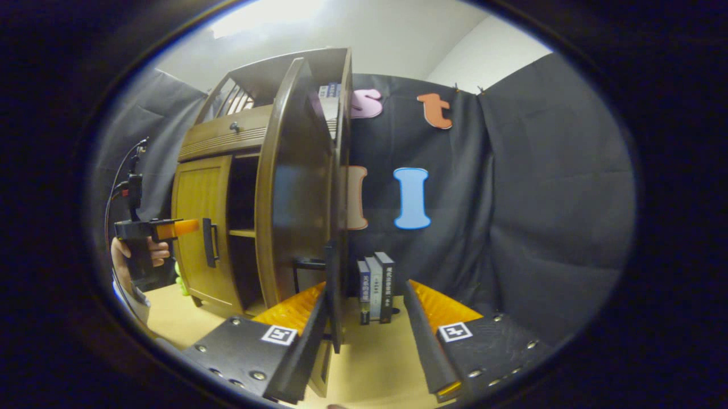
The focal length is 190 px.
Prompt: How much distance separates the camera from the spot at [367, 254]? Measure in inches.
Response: 31.5 in.

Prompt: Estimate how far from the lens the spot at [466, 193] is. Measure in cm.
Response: 79.2 cm.

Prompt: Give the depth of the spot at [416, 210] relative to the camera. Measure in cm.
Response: 81.6 cm.

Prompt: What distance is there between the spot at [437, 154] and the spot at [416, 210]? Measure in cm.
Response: 34.5 cm.

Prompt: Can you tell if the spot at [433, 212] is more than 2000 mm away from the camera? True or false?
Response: False.

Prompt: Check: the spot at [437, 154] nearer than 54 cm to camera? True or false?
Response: False.

